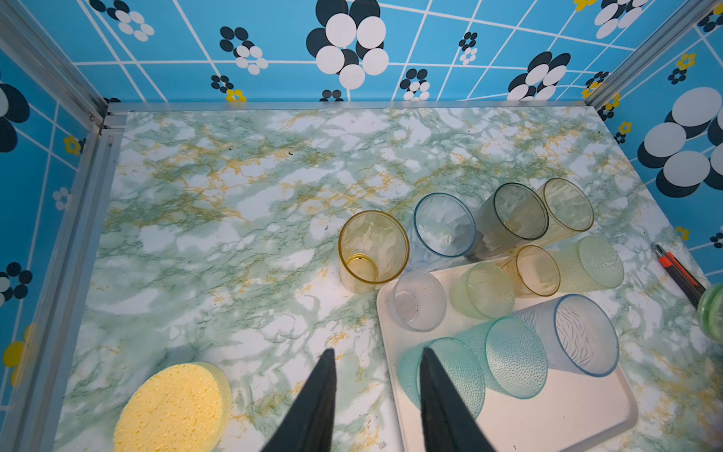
Range to the spot at (166, 249)? Roughly is fine. That's 41 centimetres.
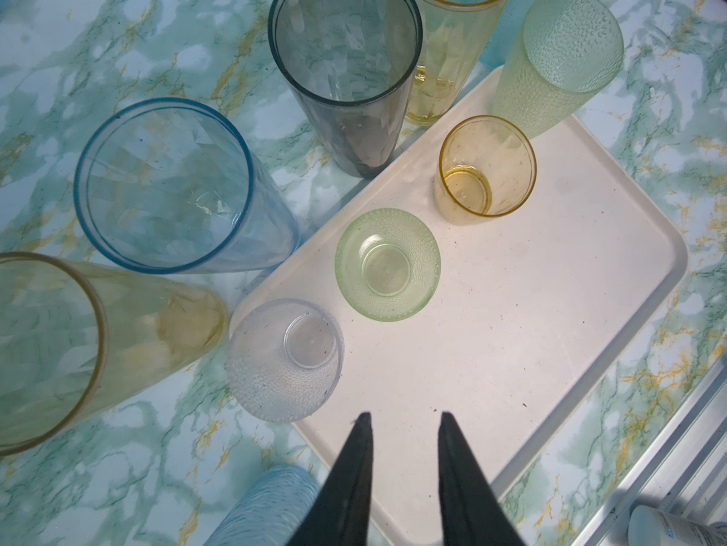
Range to the spot at (172, 77)? Roughly is fine. That's 31 centimetres.
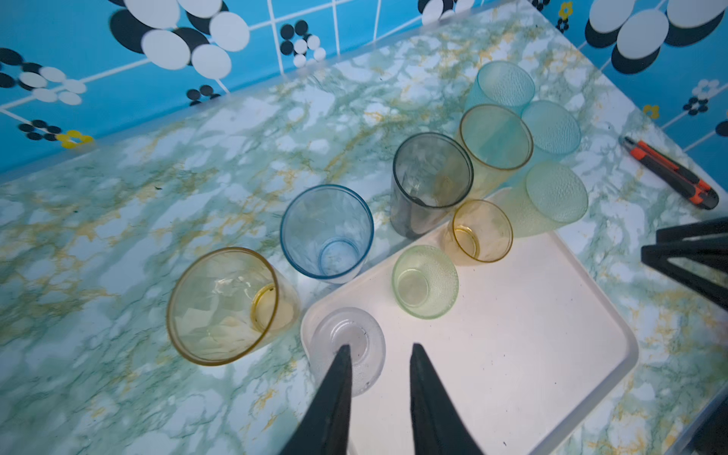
Range to the spot at (451, 165)? Roughly is fine. That's 28 centimetres.
